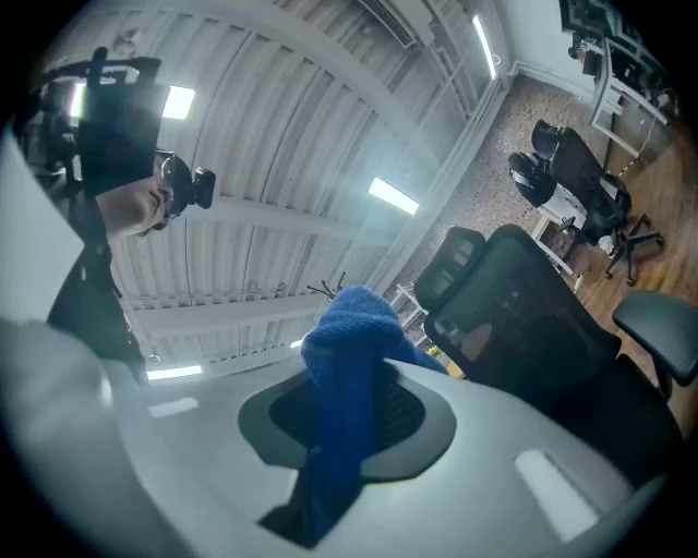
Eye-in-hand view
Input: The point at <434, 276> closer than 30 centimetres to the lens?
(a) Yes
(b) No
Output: b
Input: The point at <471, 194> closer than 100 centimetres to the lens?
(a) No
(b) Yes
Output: a
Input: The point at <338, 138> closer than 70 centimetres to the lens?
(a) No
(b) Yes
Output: a
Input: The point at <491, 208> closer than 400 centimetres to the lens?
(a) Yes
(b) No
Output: a
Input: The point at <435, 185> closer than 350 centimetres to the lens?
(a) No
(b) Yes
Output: b
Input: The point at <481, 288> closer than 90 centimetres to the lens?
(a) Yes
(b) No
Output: a
